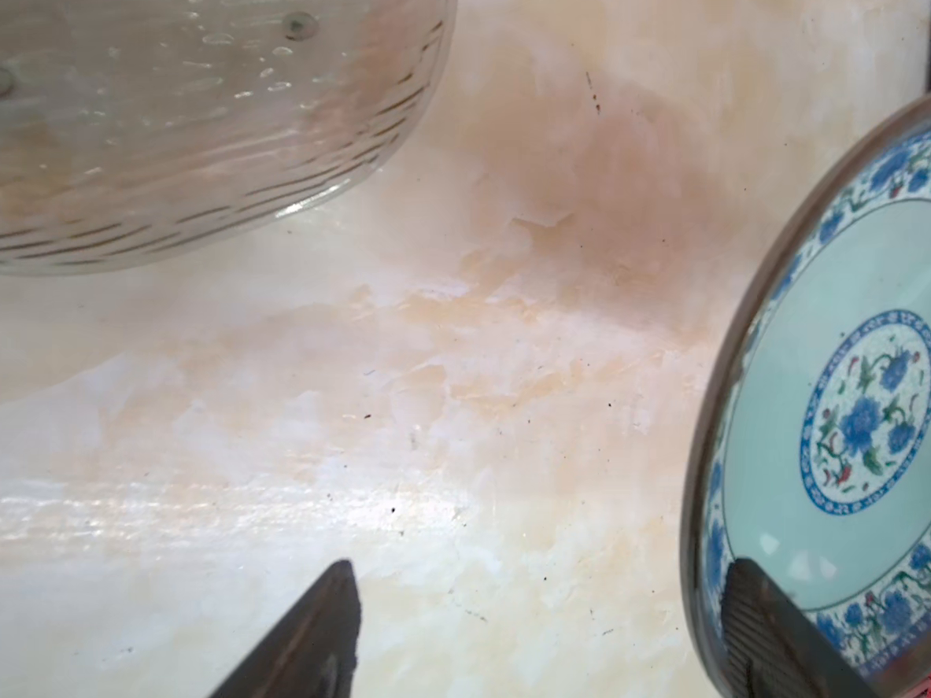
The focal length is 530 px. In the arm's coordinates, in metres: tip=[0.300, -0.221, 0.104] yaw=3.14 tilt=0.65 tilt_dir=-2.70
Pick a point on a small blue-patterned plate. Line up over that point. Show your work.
Small blue-patterned plate: at (914, 342)
Spot straight below the gripper: (374, 402)
Offset right in the picture: about 0.117 m
Offset up in the picture: about 0.024 m
Picture right, in the arm's axes = (cos(yaw), sin(yaw)) = (cos(3.14), sin(3.14)) = (-1.000, 0.002)
Picture up, in the arm's axes = (-sin(yaw), cos(yaw)) = (-0.002, -1.000)
Move = offset right * picture right + offset up * picture up = 0.117 * (-1.000, 0.002) + 0.024 * (-0.002, -1.000) = (-0.117, -0.024) m
Target = tip + move = (0.300, -0.221) + (-0.117, -0.024) = (0.183, -0.245) m
Distance to move = sqrt((-0.117)^2 + (-0.024)^2) = 0.119 m
Lined up to begin with (within 0.02 m)? 0.119 >= 0.02, so no
